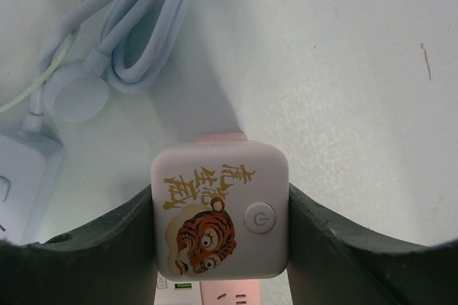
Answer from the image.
- how far r the fingers from the white cube plug at x=219, y=209
- Approximately 4.0 cm
